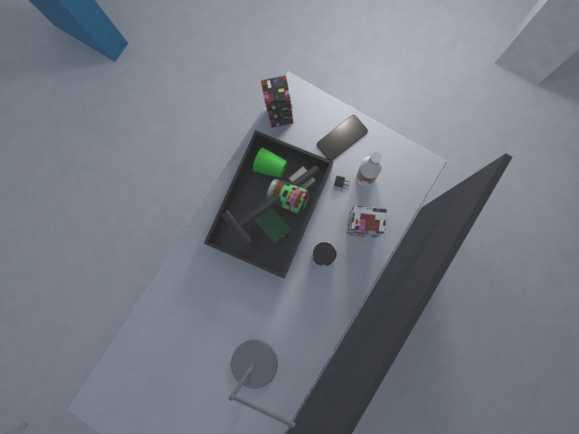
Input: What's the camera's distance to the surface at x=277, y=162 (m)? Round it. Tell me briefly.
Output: Roughly 1.3m.
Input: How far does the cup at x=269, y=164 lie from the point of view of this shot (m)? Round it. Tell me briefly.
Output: 1.3m, roughly.
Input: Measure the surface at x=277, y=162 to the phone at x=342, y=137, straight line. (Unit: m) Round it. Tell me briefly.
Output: Approximately 0.2m.
